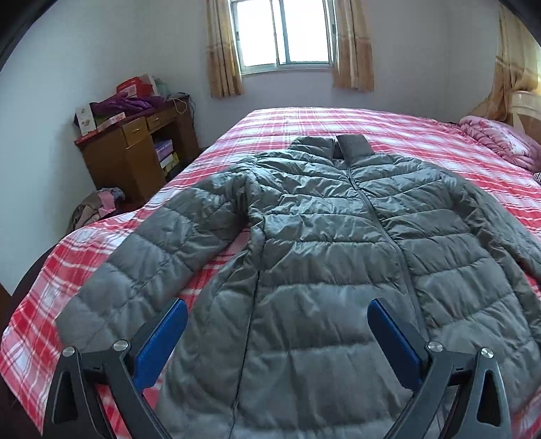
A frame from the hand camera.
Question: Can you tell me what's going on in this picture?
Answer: A dark grey quilted jacket is spread out on a bed with a red and white checked cover, in a room with a window, curtains and a brown wooden cabinet, with black gripper fingers at the bottom of the view.

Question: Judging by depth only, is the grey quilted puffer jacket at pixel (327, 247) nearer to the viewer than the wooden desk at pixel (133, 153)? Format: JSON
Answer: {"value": true}

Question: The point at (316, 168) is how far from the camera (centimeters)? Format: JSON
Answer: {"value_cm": 38.2}

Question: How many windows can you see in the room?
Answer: There is one window.

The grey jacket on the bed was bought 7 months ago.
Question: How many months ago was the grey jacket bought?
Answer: 7 months ago

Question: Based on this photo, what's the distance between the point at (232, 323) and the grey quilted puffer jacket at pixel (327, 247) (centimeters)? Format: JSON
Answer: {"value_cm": 12.0}

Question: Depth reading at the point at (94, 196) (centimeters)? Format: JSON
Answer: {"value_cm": 119.8}

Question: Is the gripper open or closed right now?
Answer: The gripper is open.

